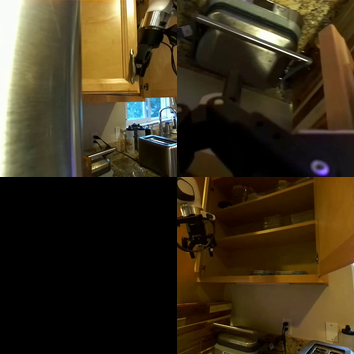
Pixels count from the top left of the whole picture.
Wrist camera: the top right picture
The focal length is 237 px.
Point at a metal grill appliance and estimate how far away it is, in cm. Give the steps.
Location: (250, 40)
Edge pixels: (196, 17), (310, 63)
Apparent size = √((310 - 196)² + (63 - 17)²) = 123 px
True size ≈ 31.8 cm
Depth = focal length × true size / apparent size = 237 × 31.8 / 123 = 61.3 cm
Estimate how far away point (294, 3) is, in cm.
75.4
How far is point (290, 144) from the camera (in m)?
0.079
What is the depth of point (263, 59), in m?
0.722
